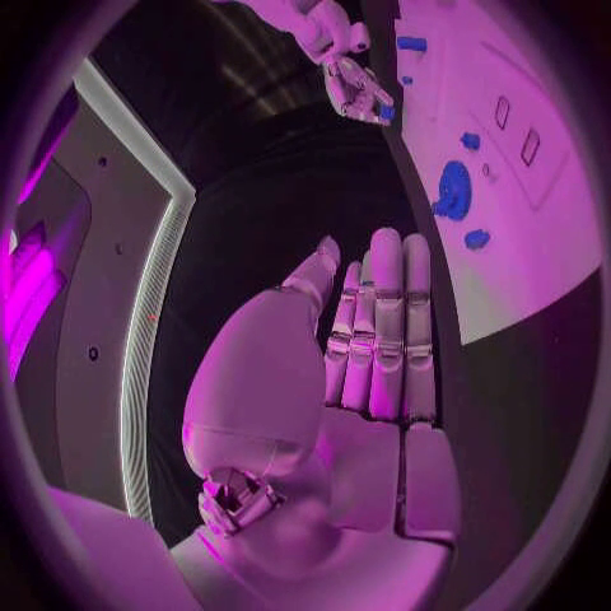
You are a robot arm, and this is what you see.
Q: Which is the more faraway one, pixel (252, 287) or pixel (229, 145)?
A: pixel (229, 145)
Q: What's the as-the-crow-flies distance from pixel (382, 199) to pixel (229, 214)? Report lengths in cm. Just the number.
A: 102.5
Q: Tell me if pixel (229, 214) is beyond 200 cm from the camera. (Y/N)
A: N
